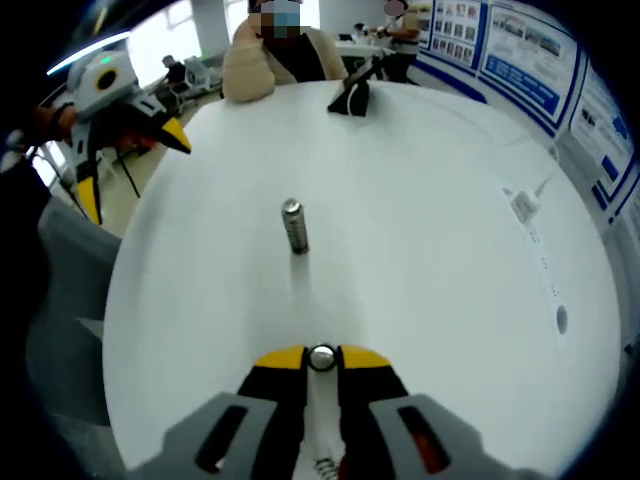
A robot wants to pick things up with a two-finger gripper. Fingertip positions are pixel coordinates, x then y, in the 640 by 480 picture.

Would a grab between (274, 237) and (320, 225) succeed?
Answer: Yes

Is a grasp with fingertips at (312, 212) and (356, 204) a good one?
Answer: No

